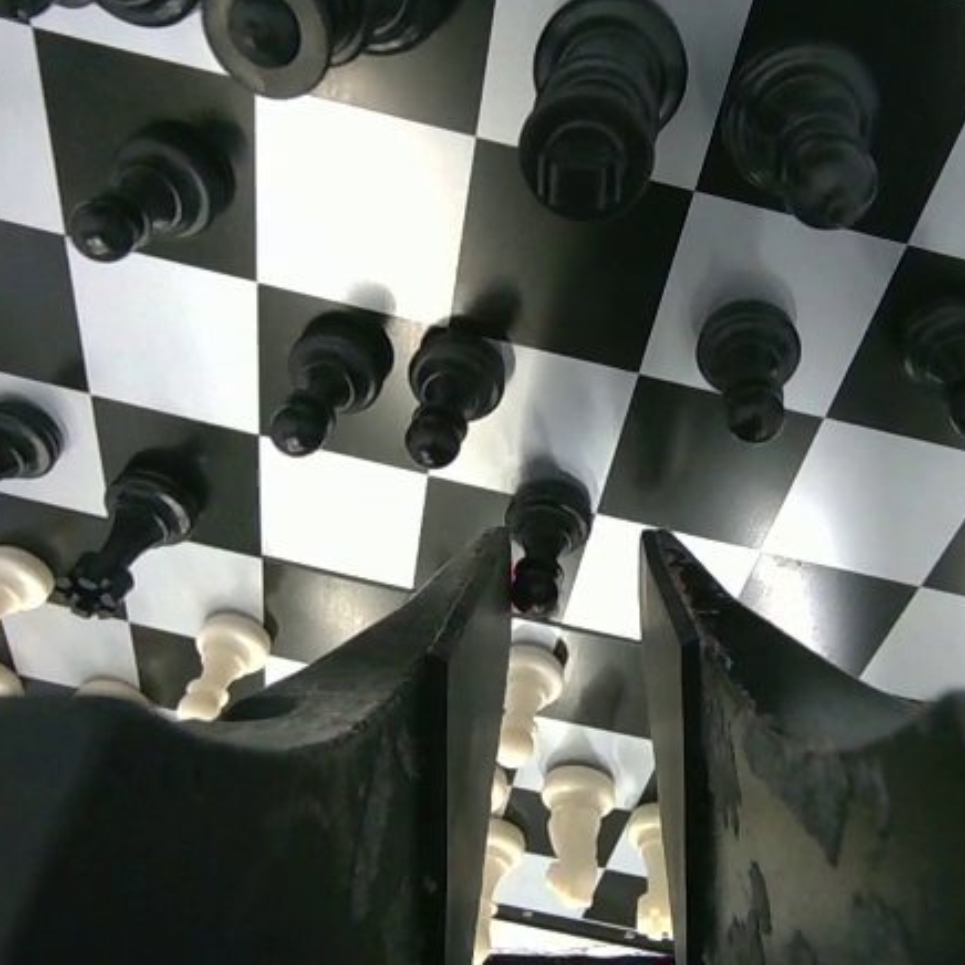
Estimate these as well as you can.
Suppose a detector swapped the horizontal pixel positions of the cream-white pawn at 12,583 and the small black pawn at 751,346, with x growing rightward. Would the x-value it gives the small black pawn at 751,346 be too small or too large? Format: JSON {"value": "too small"}
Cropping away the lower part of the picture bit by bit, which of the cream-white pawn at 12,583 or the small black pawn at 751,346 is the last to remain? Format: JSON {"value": "the small black pawn"}
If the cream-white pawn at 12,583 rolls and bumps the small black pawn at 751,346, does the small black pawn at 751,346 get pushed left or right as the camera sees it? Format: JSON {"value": "right"}
